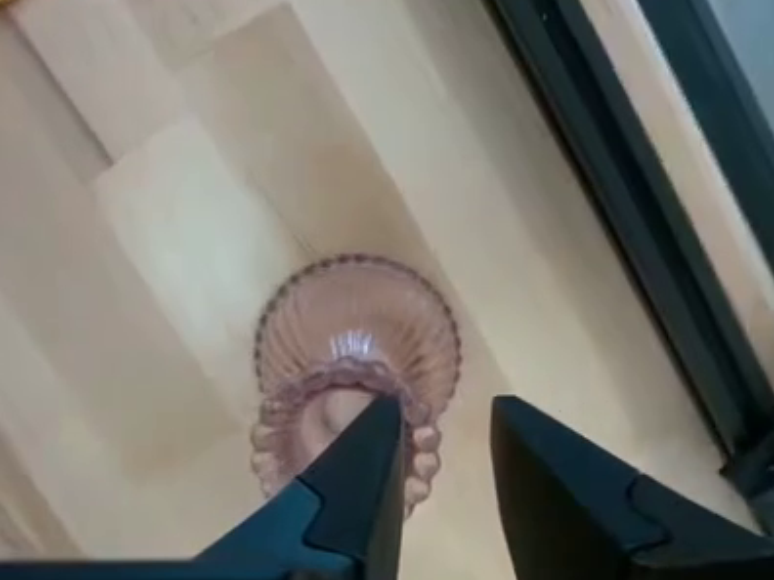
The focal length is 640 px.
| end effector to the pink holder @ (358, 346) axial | 4 in |
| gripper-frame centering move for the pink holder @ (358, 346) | 1 in to the left; 1 in down |
